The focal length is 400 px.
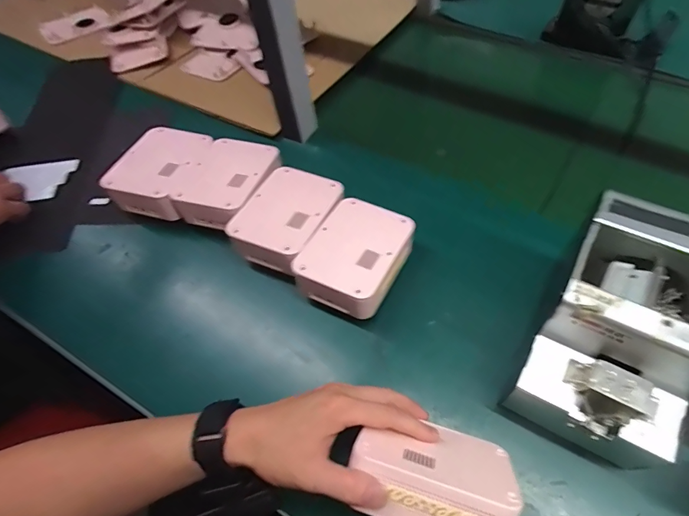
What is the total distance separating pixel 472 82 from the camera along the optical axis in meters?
0.89

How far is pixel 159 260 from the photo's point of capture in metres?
0.60

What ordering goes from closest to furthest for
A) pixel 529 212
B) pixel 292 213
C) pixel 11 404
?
pixel 292 213
pixel 529 212
pixel 11 404

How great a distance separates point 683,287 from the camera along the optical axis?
31.2cm

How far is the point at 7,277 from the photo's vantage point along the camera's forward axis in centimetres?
54.8

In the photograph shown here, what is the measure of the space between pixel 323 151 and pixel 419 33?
42.5cm

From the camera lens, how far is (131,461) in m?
0.32

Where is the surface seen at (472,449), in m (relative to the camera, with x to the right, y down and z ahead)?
(0.112, 0.166, 0.325)

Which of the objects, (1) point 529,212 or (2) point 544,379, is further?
(1) point 529,212

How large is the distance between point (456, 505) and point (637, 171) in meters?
0.54

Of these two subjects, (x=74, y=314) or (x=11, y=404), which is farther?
(x=11, y=404)

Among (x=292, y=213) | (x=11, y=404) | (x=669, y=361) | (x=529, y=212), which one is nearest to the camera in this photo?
(x=669, y=361)

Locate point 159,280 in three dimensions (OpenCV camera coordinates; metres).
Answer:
(-0.263, 0.035, 0.600)

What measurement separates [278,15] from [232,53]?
0.30 metres

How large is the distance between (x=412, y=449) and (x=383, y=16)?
0.84 m

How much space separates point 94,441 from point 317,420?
0.580ft

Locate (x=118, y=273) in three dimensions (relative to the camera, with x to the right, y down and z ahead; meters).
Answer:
(-0.313, 0.024, 0.592)

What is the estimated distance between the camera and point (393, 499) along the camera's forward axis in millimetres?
269

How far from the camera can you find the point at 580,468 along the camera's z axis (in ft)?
1.15

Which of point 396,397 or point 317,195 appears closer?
point 396,397

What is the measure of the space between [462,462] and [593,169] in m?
0.46

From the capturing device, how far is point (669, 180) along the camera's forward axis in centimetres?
53.1

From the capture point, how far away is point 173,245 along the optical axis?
22.85 inches
